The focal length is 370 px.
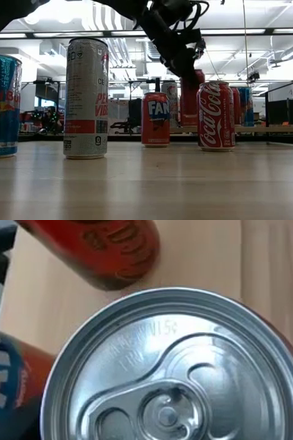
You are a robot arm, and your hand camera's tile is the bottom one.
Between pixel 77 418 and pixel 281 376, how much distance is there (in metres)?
0.04

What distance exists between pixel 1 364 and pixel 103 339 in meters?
0.12

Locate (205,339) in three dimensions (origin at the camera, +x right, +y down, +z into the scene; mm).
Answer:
(13, 2, 80)

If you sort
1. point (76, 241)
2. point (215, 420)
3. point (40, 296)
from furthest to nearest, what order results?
point (40, 296)
point (76, 241)
point (215, 420)

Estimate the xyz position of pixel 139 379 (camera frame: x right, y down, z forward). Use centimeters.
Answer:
(-0.2, 1.1, 8.1)

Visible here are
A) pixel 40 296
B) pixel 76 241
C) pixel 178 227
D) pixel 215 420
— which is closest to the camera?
pixel 215 420

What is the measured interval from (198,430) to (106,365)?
0.03 metres

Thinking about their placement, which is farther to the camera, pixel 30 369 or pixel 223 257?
pixel 223 257

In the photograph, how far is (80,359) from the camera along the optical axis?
3.37 inches

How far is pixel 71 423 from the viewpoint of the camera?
0.265 ft

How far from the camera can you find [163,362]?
81mm

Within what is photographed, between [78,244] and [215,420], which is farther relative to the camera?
[78,244]

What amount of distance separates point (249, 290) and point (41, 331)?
16.3 cm

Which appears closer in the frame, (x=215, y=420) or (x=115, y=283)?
(x=215, y=420)

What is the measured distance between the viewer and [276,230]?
29.1cm

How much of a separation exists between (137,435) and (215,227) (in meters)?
0.21

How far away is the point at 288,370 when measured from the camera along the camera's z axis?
0.07m

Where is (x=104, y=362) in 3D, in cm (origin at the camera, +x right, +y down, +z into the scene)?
(-1.0, 0.7, 8.4)

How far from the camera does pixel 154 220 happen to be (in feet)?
0.92

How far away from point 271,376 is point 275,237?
0.789 ft

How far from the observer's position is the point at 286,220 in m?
0.29

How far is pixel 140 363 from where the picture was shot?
0.08 metres

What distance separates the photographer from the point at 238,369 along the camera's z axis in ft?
0.25
